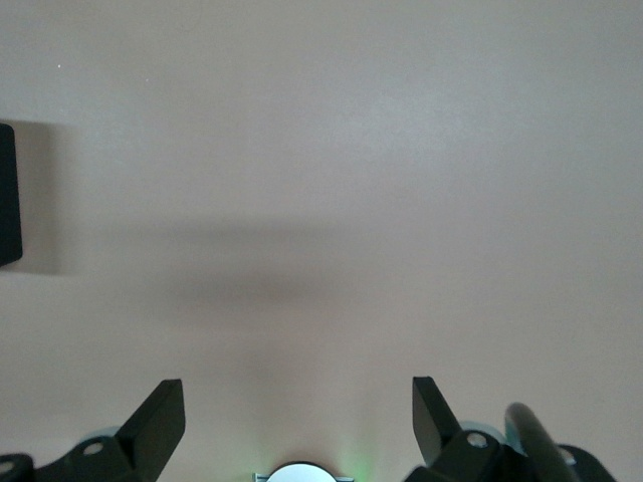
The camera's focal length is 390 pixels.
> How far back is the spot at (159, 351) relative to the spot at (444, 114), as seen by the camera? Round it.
10 centimetres.
